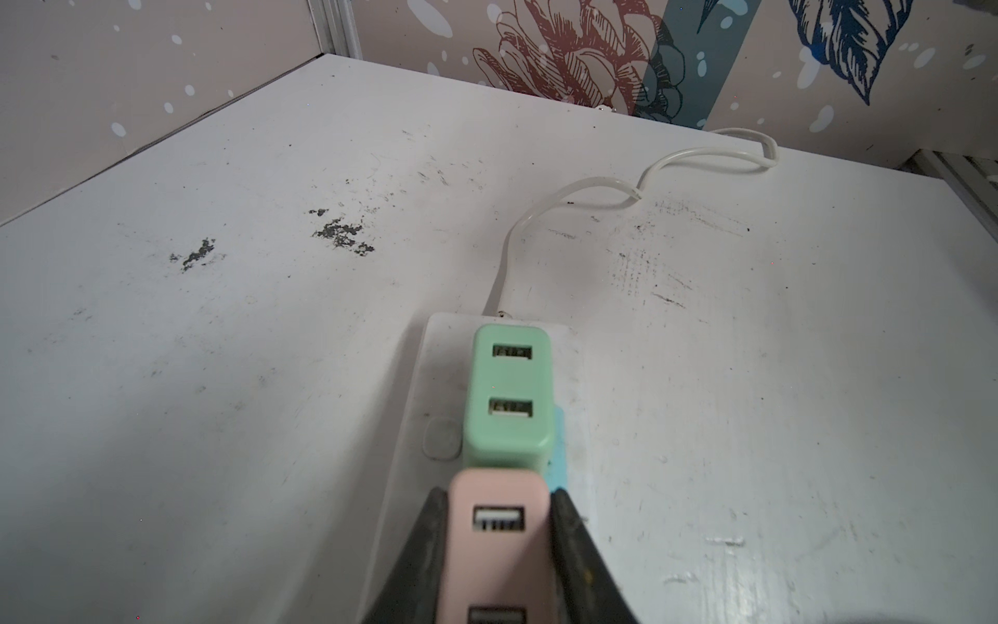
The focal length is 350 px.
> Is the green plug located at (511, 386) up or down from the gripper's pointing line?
Up
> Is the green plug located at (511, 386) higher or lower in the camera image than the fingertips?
Higher
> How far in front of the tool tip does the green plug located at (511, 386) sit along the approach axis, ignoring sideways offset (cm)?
2.1 cm
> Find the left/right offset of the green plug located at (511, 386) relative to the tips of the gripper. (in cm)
Right by 0.5 cm
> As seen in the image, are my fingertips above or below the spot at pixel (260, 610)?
Above
